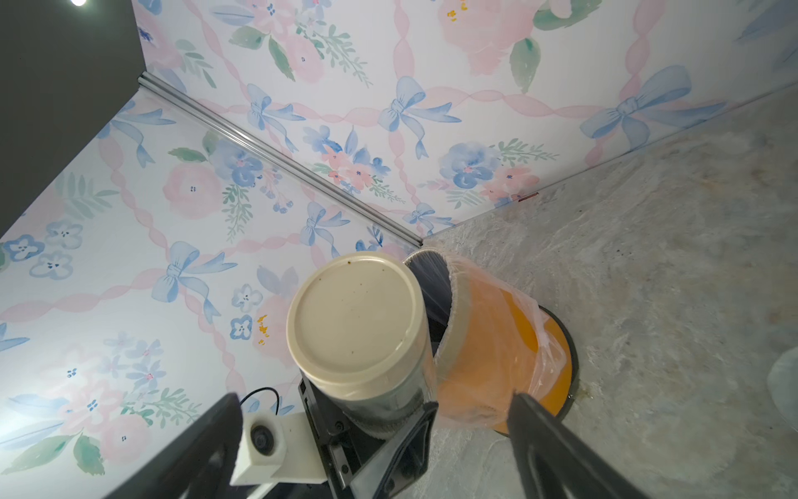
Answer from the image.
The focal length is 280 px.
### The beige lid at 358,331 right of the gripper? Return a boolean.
false

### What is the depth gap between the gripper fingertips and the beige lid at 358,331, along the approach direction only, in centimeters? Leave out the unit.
5.2

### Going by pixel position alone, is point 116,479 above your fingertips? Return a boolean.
false

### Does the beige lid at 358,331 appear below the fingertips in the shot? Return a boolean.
false

